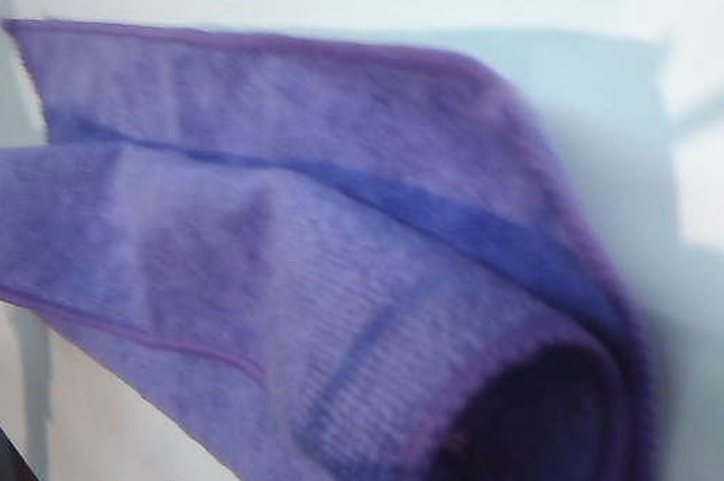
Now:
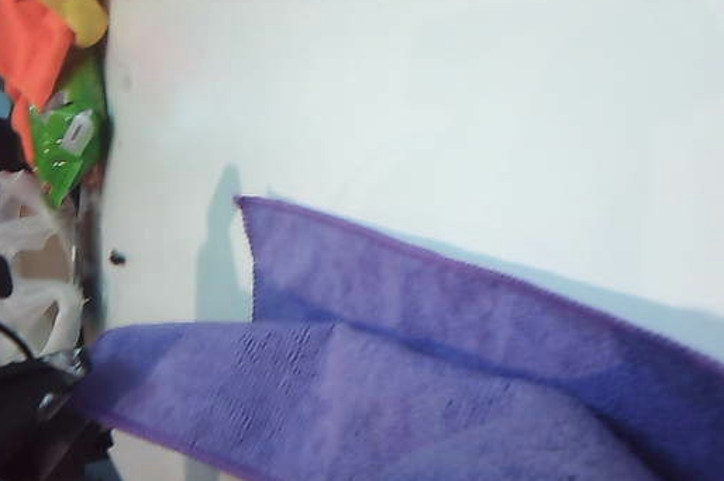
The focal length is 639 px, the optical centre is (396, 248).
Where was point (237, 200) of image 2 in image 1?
[5, 25]
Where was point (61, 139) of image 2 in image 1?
out of view
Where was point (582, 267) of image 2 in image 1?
[341, 16]
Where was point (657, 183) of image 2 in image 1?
out of view
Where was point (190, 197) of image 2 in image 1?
out of view
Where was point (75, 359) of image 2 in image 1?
out of view
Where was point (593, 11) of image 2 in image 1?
out of view
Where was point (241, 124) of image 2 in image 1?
out of view
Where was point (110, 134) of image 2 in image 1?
out of view
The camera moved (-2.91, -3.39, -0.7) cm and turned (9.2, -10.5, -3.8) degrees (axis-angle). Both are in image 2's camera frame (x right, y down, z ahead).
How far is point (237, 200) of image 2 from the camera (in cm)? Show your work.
In image 1: (5, 25)
Lens distortion: small
Corrected for the turn = (5, 25) rotated by (-9.2, 10.5, 3.8) degrees = (173, 130)
Disparity in y = 130 − 200 = -70 px
Pixels from centre = 130 − 248 = -118 px
Depth = (focal length × move down − pixels from centre × move ahead) / disparity = (639 × (-3.39) − (-118) × (-0.7)) / (-70) = (-2166.21 − 82.6) / (-70) = -2248.81 / (-70) = 32.1 cm
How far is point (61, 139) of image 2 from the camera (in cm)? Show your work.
In image 1: out of view, so can't triangulate
Depth by eye ≈ 67.0 cm
